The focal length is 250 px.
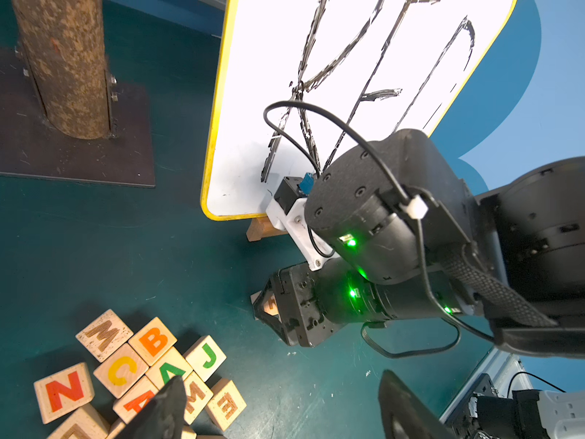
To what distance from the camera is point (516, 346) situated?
0.127 metres

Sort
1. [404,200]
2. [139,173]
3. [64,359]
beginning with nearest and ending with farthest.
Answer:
1. [404,200]
2. [64,359]
3. [139,173]

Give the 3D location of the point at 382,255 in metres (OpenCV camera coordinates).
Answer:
(0.046, 0.018, 0.128)

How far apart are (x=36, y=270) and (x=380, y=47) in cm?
36.5

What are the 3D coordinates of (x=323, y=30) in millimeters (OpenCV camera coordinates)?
(24, -137, 204)

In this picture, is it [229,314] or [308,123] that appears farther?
[229,314]

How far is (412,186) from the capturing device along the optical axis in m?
0.115

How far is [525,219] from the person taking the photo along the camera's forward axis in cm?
13.9

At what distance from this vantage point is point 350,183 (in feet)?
0.447

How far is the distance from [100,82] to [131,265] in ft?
0.535

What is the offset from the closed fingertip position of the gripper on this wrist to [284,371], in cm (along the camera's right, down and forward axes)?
(-0.6, 12.0, 20.2)

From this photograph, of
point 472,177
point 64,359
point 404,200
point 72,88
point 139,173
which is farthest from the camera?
point 472,177

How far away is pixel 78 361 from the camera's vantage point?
7.73 inches

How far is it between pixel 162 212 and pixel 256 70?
18.4 centimetres

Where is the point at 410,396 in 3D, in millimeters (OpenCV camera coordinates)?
(37, 52, 76)

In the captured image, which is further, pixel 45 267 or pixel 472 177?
pixel 472 177

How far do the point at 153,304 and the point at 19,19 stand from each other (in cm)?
23.0

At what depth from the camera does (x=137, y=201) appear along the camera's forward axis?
0.273 meters

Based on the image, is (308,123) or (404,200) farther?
(308,123)

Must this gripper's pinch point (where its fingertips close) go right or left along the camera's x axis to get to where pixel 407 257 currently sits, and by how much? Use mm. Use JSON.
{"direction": "right", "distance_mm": 62}

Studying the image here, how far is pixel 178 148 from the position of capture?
1.073 feet

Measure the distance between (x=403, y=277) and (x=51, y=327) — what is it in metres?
0.280

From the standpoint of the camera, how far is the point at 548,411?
15.07 inches

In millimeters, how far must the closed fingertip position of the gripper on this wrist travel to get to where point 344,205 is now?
81

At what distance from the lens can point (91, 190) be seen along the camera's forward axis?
25.3cm

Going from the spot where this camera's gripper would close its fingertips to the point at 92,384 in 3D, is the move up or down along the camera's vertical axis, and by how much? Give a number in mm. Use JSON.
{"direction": "down", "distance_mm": 71}

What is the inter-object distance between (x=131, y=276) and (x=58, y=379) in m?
0.094
